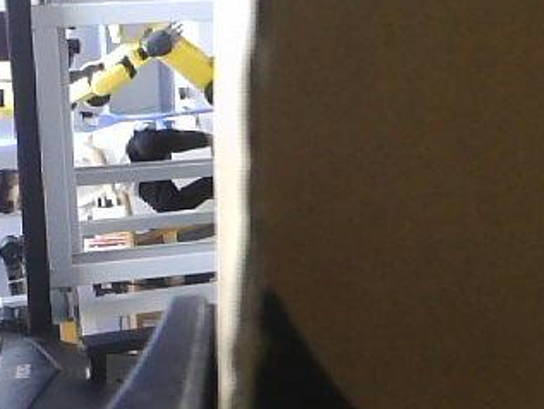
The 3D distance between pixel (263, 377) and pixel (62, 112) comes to 129 cm.
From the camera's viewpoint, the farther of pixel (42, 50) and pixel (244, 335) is pixel (42, 50).
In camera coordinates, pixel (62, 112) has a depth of 133 cm.
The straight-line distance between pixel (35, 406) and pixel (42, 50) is 62 cm.
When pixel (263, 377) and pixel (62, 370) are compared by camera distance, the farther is pixel (62, 370).
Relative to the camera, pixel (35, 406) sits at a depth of 148 cm.
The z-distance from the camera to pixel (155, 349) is 10 cm.
